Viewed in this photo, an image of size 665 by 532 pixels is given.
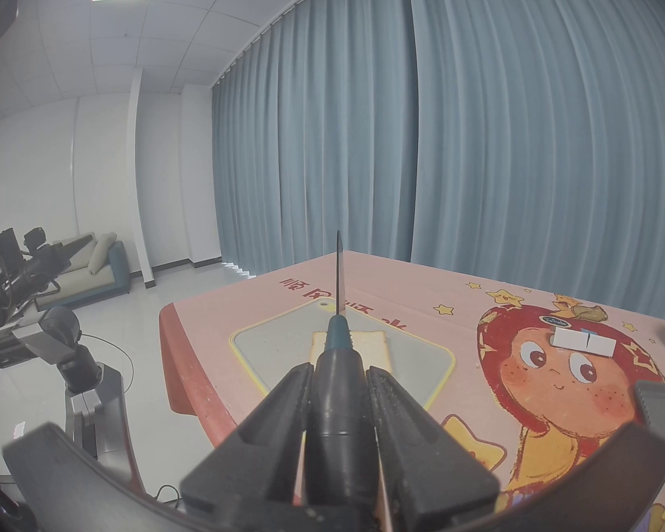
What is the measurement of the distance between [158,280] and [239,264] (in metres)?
1.283

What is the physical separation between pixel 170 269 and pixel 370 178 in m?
3.440

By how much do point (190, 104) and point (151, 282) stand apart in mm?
2680

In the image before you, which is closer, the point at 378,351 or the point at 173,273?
the point at 378,351

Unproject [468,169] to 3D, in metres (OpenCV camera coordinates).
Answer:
(0.621, -0.442, 0.801)

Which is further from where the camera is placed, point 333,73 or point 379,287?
point 333,73

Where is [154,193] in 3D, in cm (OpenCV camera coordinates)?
(-270.3, -106.6, 252.6)

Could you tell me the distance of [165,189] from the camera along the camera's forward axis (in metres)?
2.620

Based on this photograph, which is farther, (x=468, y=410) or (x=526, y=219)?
(x=526, y=219)

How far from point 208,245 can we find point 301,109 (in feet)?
8.472

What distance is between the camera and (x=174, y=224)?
2.848m

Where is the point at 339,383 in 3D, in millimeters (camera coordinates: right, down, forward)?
(2, 43, 71)

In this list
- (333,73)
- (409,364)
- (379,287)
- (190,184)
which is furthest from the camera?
(190,184)

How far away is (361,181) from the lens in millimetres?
1222

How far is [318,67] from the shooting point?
1160 mm

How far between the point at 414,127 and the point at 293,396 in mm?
1211

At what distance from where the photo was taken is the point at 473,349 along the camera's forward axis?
0.789 feet

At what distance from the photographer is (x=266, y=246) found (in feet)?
7.002

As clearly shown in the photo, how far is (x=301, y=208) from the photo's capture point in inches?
64.77

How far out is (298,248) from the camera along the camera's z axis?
1.786m

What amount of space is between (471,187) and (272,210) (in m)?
1.630

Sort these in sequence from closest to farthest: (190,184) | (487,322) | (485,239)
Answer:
1. (487,322)
2. (485,239)
3. (190,184)

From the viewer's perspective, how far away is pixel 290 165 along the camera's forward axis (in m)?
1.605
